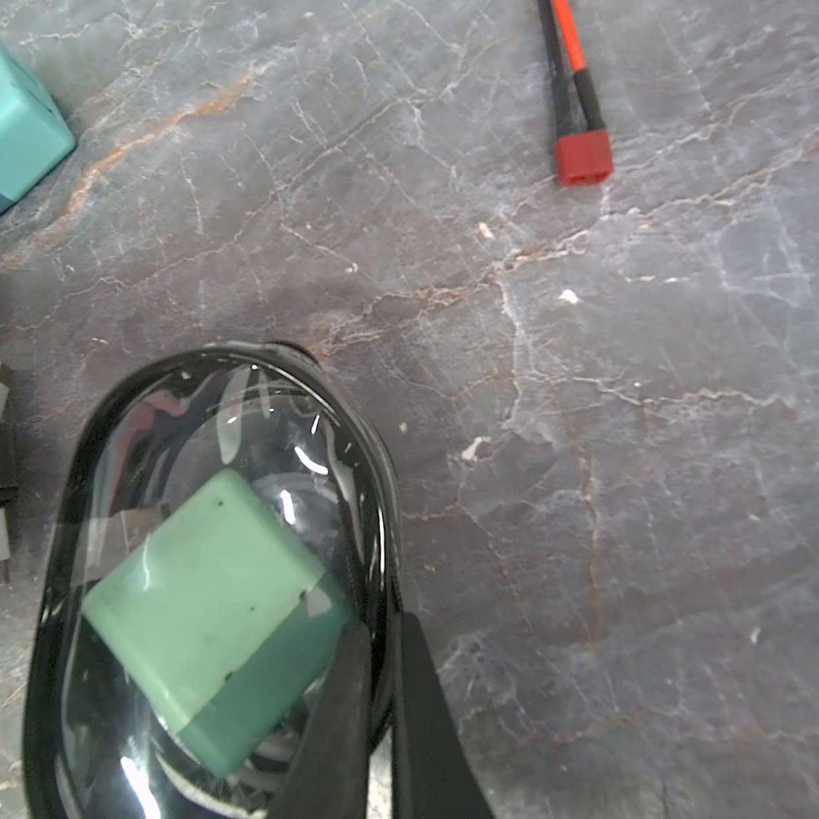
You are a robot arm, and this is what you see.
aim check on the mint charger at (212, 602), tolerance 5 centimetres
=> yes
